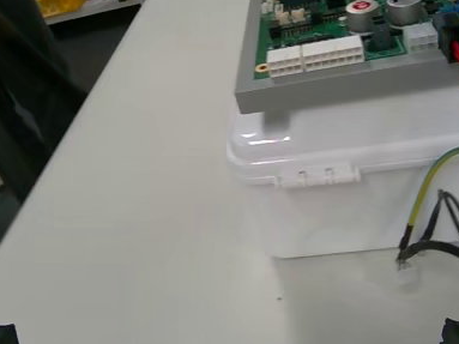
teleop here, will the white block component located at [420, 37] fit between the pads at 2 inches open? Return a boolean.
true

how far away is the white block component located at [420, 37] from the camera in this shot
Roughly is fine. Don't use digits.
ten inches

